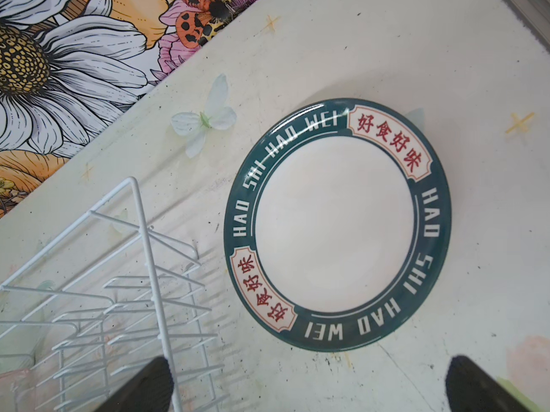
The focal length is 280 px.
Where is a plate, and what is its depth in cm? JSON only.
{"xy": [338, 215], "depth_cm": 25.8}
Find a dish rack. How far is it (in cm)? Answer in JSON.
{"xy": [98, 365], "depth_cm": 37.2}
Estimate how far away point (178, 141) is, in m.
0.396
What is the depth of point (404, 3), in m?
0.295
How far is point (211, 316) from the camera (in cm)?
31.3
